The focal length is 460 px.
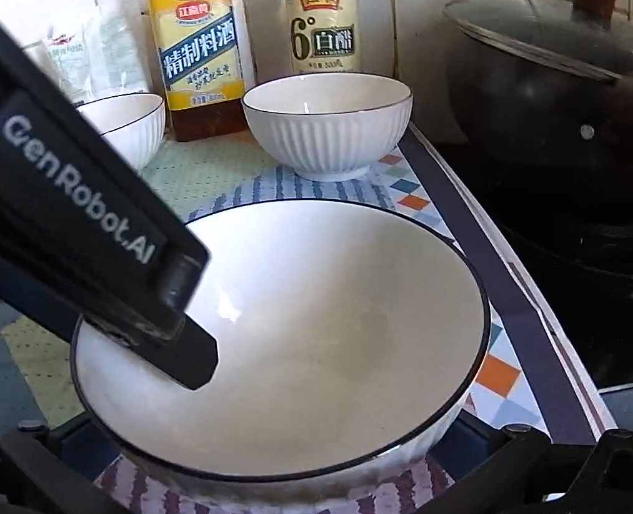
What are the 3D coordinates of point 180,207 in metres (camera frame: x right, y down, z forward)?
(-0.090, -0.034, 0.308)

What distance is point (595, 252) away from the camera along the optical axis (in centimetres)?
28.6

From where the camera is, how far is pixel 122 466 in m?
0.146

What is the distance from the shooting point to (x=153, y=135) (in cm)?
32.2

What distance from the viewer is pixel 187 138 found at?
0.417 m

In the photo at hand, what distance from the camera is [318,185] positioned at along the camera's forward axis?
1.045ft

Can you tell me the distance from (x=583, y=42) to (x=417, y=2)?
218mm

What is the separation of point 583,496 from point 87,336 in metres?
0.117

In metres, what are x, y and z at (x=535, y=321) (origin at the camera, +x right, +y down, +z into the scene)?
(0.098, 0.027, 0.193)

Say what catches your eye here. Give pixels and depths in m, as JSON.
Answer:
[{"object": "white vinegar bottle", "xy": [322, 7], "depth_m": 0.357}, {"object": "black wok", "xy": [559, 112], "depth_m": 0.252}, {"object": "cooking wine bottle", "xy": [194, 26], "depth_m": 0.363}]

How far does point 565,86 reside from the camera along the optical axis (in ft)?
0.783

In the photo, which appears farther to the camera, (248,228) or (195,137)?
(195,137)

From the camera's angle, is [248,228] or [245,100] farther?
[245,100]

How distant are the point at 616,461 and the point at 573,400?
0.095m

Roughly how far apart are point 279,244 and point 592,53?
0.242 metres

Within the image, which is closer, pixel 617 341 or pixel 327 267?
pixel 327 267

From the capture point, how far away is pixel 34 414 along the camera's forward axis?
0.166 m

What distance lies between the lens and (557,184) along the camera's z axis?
282 mm
